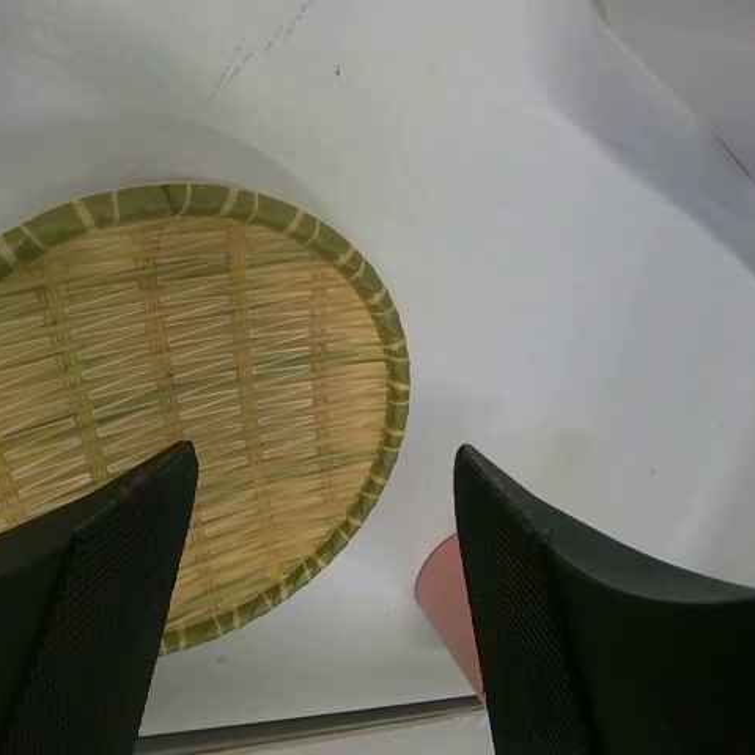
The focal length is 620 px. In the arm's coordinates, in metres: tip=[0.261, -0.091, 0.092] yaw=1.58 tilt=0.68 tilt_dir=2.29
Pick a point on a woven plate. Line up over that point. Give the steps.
Woven plate: pixel (145, 318)
Where the gripper would land: (215, 348)
Error right in the picture ≈ -0.022 m
Error up in the picture ≈ 0.015 m
Picture right, in the arm's axes = (cos(yaw), sin(yaw)) = (cos(1.58), sin(1.58)) = (-0.009, 1.000)
Picture up, in the arm's axes = (-sin(yaw), cos(yaw)) = (-1.000, -0.009)
Move = error right * picture right + error up * picture up = -0.022 * (-0.009, 1.000) + 0.015 * (-1.000, -0.009) = (-0.015, -0.022) m
Target = tip + move = (0.261, -0.091) + (-0.015, -0.022) = (0.246, -0.113) m
Distance to move = sqrt((-0.015)^2 + (-0.022)^2) = 0.027 m
Lined up before moving (within 0.02 m)? 0.027 >= 0.02, so no
